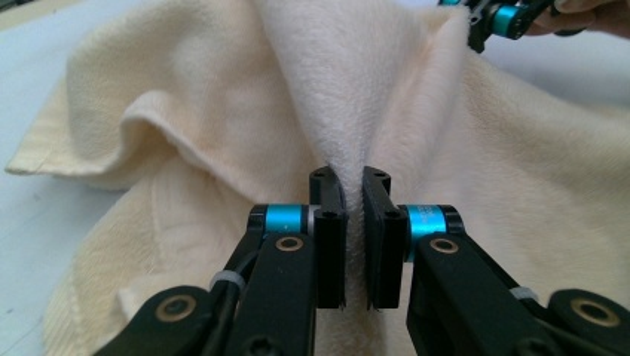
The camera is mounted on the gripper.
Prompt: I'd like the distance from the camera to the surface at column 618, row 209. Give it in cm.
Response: It's about 17.8cm away.

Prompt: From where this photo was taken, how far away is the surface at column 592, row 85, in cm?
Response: 28.9cm, roughly.

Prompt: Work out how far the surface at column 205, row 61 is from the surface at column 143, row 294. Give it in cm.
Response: Straight line: 12.0cm.

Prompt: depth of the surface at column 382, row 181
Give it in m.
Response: The depth is 0.101m.

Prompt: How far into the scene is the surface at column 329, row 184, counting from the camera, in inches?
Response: That's 3.8in.

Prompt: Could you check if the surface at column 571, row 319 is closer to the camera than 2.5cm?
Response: no

